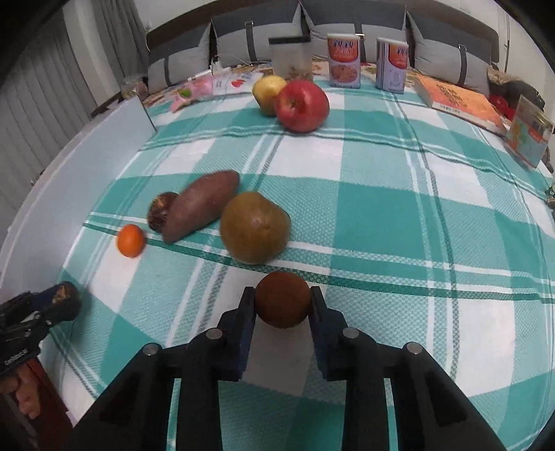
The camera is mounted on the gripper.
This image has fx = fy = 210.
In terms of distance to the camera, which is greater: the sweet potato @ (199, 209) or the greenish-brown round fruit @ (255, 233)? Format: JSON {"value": "sweet potato"}
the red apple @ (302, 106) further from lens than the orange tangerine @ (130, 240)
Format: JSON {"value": true}
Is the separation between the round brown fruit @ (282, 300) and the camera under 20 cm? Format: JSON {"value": true}
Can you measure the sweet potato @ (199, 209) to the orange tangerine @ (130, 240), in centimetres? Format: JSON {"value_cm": 8.0}
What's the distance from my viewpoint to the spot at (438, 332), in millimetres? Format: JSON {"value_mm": 105}
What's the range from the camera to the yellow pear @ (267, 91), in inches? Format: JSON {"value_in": 9.4}
